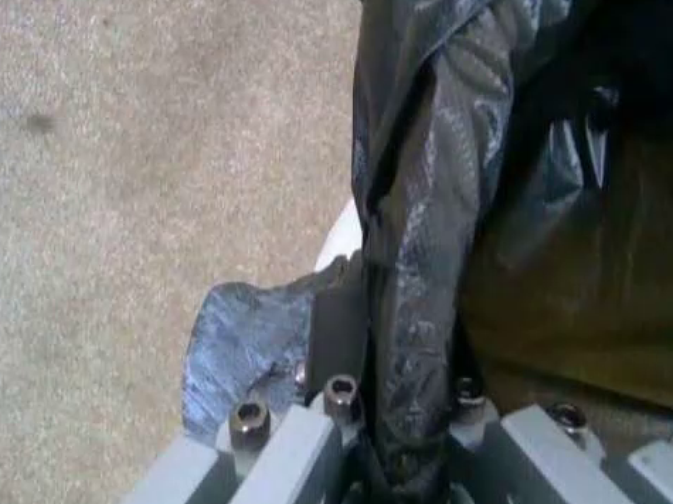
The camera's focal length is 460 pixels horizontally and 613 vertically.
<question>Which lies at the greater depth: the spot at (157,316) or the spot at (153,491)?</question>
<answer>spot at (157,316)</answer>
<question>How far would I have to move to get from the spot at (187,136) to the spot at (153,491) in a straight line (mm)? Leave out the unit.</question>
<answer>426</answer>
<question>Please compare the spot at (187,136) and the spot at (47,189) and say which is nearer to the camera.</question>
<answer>spot at (47,189)</answer>
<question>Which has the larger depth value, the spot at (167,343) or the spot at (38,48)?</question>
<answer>spot at (167,343)</answer>
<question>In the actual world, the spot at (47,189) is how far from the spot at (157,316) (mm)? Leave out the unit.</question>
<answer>132</answer>
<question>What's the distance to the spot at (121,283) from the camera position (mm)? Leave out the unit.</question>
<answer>436</answer>
